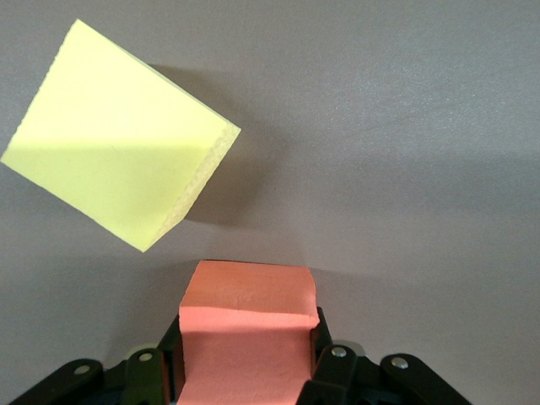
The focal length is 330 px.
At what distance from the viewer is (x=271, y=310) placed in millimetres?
132

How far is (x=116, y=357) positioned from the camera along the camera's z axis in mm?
199

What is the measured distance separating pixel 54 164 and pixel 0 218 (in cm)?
10.4

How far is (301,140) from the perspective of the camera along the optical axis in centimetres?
17.6

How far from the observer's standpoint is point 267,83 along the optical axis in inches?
6.75

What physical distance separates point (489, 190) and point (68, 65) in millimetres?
207

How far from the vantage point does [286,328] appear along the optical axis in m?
0.131

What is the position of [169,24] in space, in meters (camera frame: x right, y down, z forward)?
(-0.053, -0.092, 0.167)

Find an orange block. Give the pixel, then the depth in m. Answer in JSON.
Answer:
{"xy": [248, 332], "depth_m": 0.131}

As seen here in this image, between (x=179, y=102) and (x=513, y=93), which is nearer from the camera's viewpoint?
(x=179, y=102)

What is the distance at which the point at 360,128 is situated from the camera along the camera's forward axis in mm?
175

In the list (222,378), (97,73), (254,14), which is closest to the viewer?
(97,73)

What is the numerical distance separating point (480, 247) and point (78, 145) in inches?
8.15

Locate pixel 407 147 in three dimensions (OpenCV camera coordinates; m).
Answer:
(0.074, -0.031, 0.176)

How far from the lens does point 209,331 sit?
0.131 m

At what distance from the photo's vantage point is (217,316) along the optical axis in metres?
0.130

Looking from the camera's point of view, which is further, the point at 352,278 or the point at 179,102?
the point at 352,278

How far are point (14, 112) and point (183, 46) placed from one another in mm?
99
